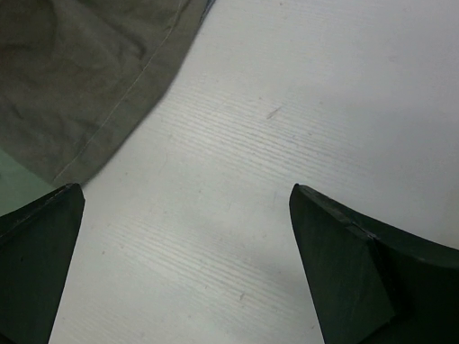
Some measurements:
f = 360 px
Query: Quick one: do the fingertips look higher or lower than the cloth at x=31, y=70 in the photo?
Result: lower
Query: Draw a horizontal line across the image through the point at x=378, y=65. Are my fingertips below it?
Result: yes
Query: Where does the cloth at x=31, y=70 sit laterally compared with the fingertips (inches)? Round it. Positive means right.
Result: -6
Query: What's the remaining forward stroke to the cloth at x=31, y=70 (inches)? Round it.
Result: 8
